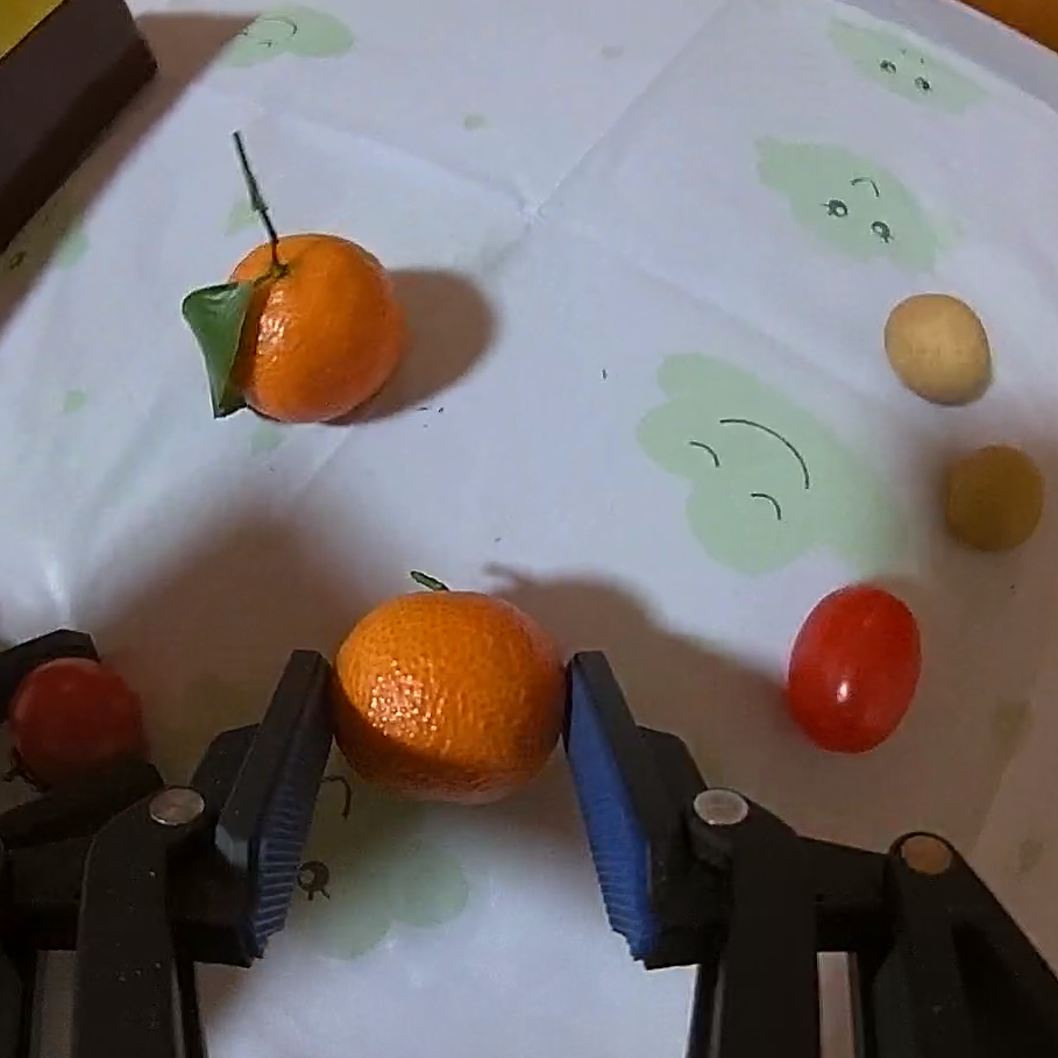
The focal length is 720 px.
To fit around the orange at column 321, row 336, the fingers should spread 3.3 cm.
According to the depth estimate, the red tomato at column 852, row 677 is 10.9 cm from the camera.
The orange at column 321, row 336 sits 13.8 cm from the camera.
